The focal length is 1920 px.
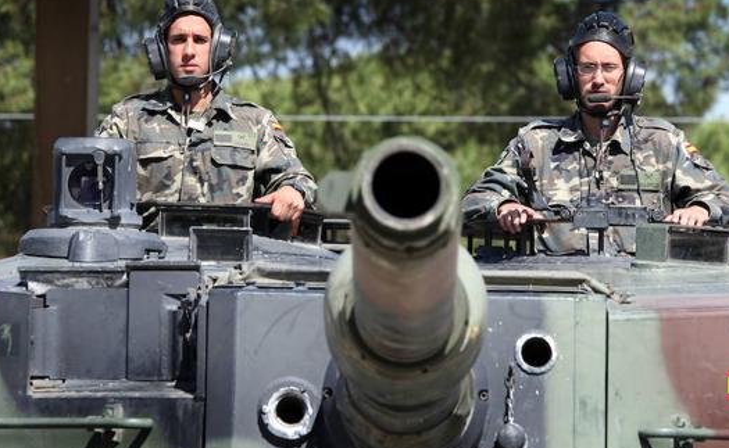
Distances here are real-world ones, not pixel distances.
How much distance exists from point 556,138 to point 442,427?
356 centimetres

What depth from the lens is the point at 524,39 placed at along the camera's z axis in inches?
813

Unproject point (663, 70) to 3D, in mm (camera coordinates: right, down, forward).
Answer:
(3325, -1717, 21328)

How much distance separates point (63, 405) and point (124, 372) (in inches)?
12.1

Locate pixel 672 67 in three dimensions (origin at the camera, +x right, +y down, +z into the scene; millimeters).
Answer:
(3438, -1750, 21358)

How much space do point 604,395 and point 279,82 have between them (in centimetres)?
1520

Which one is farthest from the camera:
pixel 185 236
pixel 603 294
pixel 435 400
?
pixel 185 236

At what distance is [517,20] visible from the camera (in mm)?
20673

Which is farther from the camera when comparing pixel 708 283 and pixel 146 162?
pixel 146 162

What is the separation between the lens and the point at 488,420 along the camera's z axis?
6727 millimetres

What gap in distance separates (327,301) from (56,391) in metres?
1.78

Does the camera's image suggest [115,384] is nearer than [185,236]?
Yes

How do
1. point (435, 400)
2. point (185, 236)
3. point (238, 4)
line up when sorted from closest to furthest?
point (435, 400) → point (185, 236) → point (238, 4)

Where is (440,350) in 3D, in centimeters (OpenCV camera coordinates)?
(22, 37, 555)

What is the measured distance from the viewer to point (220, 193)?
31.7 feet

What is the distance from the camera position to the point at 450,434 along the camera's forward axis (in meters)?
6.35

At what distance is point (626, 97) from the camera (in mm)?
9408

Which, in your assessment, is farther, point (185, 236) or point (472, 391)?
point (185, 236)

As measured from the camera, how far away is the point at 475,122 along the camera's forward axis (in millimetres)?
20279

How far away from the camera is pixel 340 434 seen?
6.57 meters

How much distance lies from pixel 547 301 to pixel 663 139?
2815mm

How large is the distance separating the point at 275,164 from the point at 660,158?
6.33ft

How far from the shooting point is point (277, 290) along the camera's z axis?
6.87 metres
